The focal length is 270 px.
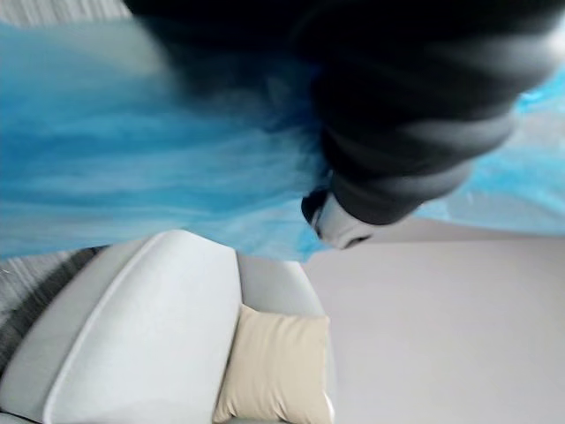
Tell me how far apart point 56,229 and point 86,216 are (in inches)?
0.43

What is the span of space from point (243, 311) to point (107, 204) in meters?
0.855

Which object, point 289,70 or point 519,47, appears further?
point 289,70

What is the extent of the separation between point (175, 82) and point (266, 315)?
34.63 inches

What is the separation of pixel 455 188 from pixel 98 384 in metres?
0.528

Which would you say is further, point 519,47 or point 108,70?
point 108,70

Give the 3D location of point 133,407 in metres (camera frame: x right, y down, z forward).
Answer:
(-0.256, 0.307, 0.430)

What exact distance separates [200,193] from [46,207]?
0.048 m

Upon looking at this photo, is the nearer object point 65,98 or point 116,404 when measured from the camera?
point 65,98

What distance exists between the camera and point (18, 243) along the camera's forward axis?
0.303 ft

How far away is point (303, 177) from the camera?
3.91 inches

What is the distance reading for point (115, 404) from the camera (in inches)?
15.81

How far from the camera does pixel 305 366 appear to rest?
806 mm

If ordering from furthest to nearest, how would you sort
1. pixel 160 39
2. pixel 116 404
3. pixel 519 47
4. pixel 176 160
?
pixel 116 404 → pixel 176 160 → pixel 160 39 → pixel 519 47

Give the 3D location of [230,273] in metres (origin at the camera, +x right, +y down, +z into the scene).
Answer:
(-0.196, 0.178, 0.874)

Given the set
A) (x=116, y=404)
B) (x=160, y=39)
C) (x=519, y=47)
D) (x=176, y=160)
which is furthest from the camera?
(x=116, y=404)

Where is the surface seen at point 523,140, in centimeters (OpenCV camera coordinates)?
(10.9, -3.7, 12.4)

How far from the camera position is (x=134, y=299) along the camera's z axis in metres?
0.473

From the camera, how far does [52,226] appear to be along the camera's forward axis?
8.8 cm

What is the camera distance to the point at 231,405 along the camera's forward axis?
72.8 cm

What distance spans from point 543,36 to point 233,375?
2.898 feet

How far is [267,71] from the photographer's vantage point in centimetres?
6.7

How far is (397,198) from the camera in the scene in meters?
0.065
